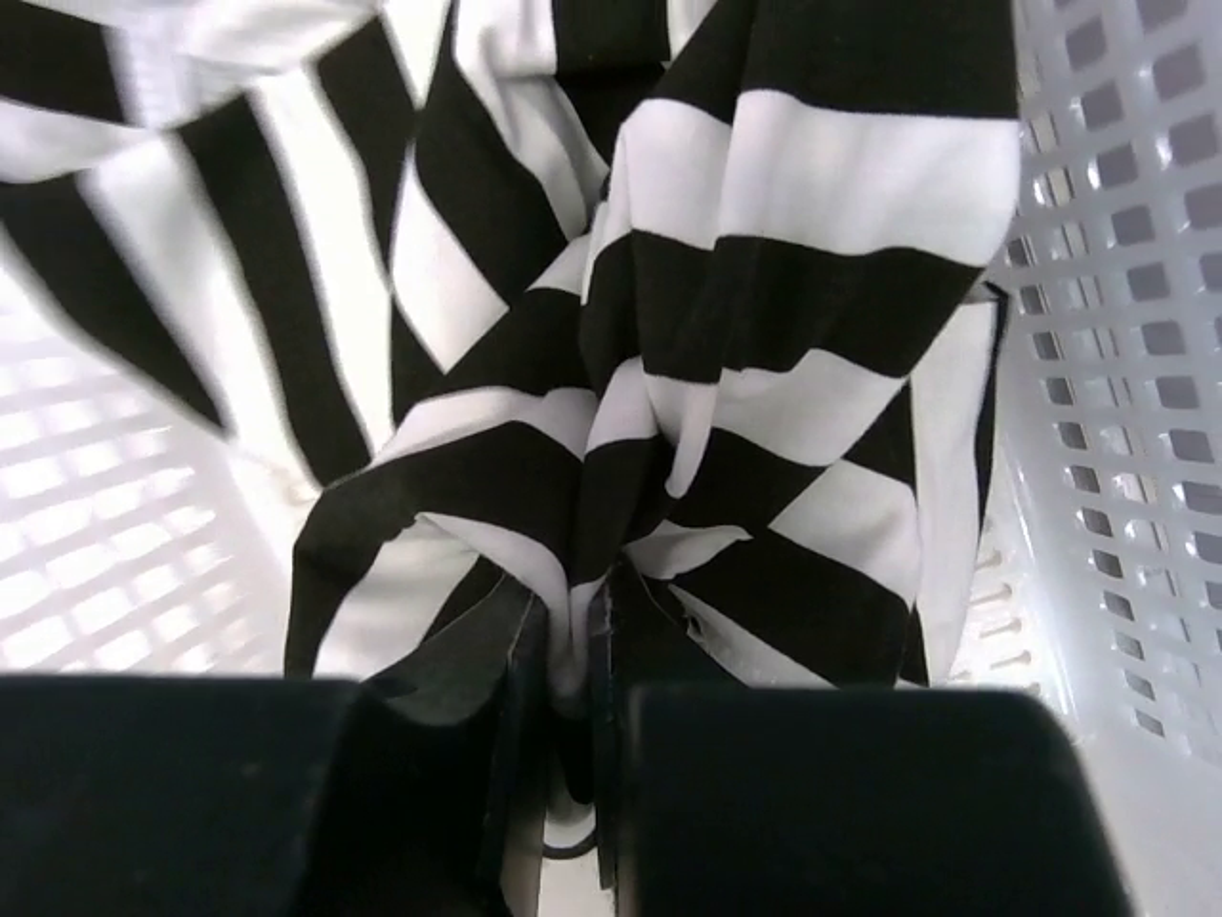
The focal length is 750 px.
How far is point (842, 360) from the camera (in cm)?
13.8
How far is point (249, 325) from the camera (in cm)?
19.0
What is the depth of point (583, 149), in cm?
17.0
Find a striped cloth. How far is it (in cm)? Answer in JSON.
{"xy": [587, 287], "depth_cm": 15.1}
